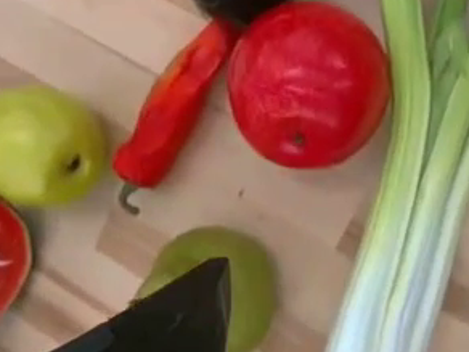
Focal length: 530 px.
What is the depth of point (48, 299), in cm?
39.2
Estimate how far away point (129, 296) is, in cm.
37.1
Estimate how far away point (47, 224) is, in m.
0.381
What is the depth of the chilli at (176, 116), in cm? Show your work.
Physical size ~ 3.1 cm
Edge pixels: (146, 100), (194, 126)
Size in the image = sqrt((194 - 146)**2 + (126 - 100)**2) = 55 px
Distance from the camera = focal length * physical size / size in the image = 530 * 3.1 / 55 = 29.9 cm
